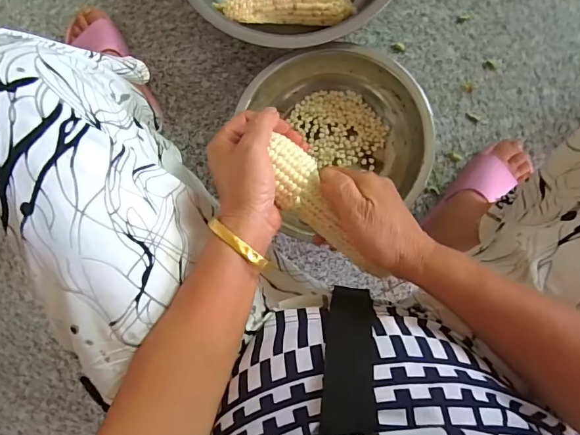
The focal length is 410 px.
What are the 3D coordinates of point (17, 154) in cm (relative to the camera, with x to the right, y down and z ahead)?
(-17.5, -4.1, 25.7)

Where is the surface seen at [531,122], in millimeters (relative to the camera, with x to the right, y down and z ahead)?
(370, -147, 648)

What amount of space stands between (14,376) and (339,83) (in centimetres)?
71.0

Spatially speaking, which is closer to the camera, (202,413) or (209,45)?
(202,413)

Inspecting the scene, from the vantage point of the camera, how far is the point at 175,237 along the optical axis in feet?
1.07

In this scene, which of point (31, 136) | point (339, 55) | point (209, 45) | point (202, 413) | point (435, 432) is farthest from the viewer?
point (209, 45)

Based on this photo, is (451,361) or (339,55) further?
(339,55)

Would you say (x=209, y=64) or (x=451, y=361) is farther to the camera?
(x=209, y=64)

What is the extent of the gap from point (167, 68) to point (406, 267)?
0.55m

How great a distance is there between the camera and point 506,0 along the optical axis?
0.65 meters

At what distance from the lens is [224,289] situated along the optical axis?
0.31 metres

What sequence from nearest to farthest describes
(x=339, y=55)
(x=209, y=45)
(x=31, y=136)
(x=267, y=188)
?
(x=31, y=136) → (x=267, y=188) → (x=339, y=55) → (x=209, y=45)

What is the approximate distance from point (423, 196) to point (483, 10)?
0.30 metres

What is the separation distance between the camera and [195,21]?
666mm

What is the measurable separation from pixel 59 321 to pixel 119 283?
59 mm

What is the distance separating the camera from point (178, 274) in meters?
0.32

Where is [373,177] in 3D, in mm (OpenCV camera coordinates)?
(67, -33, 336)

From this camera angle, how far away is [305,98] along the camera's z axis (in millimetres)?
652

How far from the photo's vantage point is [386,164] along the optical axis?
2.100 ft

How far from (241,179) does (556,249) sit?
0.825 ft

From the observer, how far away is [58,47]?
1.004ft

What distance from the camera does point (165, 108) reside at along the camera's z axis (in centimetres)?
67.5

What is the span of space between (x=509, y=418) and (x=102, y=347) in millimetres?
277
